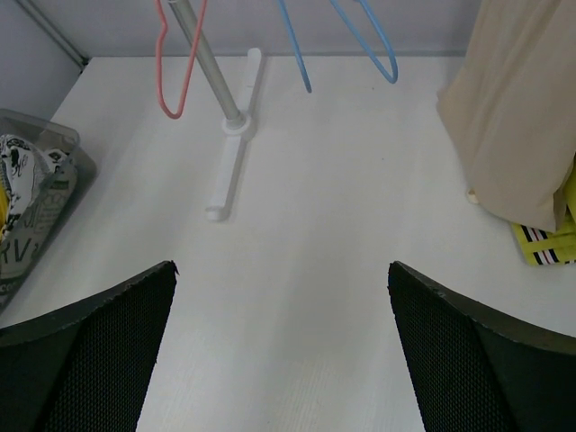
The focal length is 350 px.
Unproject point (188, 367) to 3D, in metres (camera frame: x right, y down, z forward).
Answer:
(-0.134, 0.201, 0.475)

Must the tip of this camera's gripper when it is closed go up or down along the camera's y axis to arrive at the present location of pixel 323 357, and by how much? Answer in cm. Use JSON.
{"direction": "down", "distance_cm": 15.2}

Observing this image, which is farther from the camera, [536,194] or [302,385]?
[302,385]

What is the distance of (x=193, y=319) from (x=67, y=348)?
44.9 centimetres

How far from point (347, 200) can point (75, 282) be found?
471 mm

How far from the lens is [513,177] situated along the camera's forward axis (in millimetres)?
376

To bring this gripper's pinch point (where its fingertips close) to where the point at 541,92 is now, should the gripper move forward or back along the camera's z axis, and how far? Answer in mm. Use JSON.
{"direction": "forward", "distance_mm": 155}

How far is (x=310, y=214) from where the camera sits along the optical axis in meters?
0.527

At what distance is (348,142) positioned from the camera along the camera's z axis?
56.5 cm

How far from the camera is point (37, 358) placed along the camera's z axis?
6.8 cm

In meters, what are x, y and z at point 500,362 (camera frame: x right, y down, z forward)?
(0.045, 0.030, 0.073)

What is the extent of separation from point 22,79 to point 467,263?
3.283ft

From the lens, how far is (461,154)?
1.628ft

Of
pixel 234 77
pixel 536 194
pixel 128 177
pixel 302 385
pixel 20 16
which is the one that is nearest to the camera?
pixel 536 194

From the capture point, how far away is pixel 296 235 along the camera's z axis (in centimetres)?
51.8

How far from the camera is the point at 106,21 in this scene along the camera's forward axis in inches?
30.75

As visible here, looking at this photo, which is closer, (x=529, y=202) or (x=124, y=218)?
(x=529, y=202)

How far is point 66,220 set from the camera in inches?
25.92

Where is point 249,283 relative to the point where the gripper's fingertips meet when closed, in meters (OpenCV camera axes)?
(-0.051, 0.072, 0.355)

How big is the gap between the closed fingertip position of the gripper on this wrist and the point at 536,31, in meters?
0.324

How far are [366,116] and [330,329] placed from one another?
13.53 inches

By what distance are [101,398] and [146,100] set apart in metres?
0.769

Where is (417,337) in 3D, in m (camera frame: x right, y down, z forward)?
(0.044, 0.040, 0.119)

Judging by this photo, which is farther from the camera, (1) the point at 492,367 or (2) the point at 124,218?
(2) the point at 124,218

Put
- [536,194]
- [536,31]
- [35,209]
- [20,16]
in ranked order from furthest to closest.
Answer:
1. [20,16]
2. [35,209]
3. [536,194]
4. [536,31]

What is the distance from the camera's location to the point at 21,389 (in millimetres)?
64

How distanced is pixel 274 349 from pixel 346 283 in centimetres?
12.7
